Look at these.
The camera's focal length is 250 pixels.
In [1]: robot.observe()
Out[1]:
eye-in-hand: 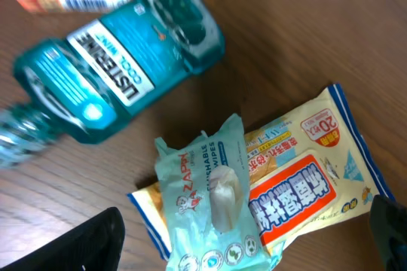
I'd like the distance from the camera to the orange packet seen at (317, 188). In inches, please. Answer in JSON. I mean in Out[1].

{"value_in": 8}

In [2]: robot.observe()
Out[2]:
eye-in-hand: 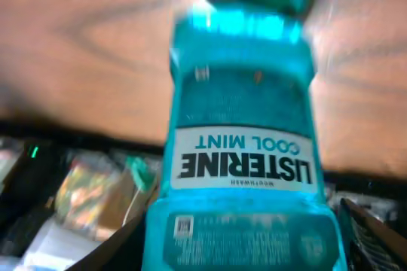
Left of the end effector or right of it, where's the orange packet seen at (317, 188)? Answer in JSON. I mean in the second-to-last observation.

{"value": "right"}

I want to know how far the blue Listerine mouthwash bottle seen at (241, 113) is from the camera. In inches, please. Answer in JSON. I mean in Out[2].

{"value_in": 3}

